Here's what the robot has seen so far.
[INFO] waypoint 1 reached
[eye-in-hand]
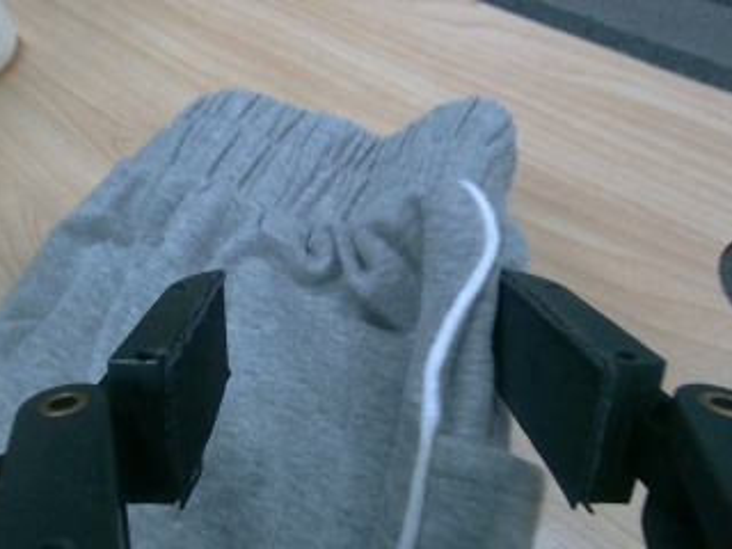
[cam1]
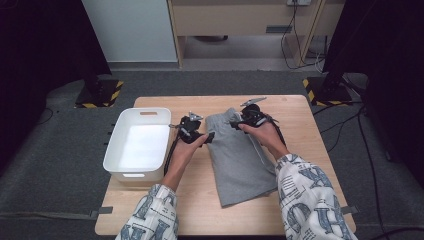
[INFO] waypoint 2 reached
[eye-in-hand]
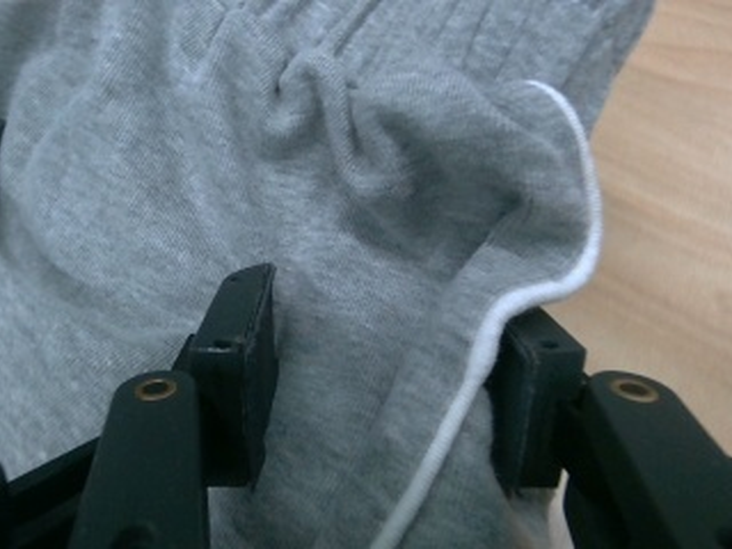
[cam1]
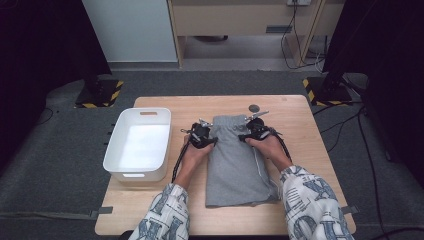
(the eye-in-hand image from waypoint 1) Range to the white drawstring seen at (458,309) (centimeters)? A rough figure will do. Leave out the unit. 8
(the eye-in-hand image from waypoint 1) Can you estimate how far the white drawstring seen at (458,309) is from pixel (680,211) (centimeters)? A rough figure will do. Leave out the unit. 17
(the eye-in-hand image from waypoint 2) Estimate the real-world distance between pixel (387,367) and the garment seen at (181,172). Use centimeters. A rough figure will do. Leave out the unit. 6
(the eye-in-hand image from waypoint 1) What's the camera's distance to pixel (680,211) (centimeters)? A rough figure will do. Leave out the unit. 21
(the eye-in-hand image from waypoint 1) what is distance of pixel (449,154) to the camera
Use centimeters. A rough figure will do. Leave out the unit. 11
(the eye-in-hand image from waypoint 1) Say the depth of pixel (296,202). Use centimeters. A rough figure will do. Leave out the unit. 15
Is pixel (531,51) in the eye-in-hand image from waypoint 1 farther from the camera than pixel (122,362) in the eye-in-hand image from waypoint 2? Yes.
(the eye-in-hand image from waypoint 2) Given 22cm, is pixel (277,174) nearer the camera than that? Yes.
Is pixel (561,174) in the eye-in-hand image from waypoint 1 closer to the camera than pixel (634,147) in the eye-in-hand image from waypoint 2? No.
